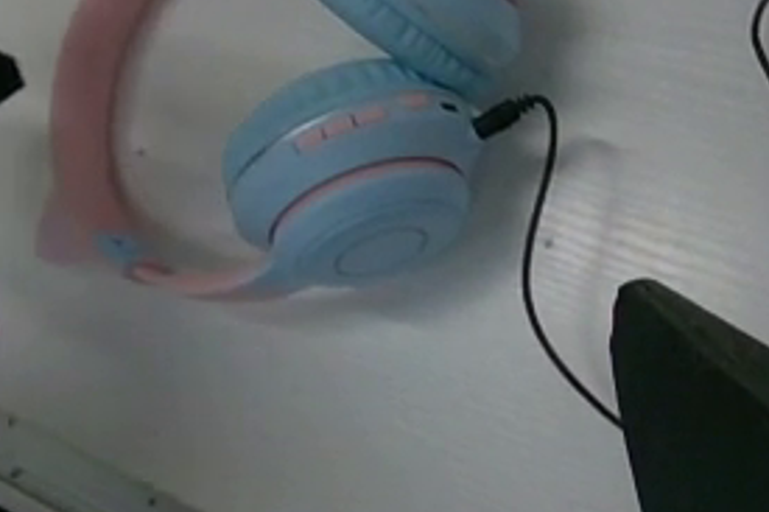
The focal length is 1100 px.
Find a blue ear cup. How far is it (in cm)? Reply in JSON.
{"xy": [350, 166], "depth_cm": 34.2}
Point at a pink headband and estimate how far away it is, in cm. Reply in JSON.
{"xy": [90, 222], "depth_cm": 45.1}
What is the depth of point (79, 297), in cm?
46.8
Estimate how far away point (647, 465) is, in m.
0.134
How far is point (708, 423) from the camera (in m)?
0.112
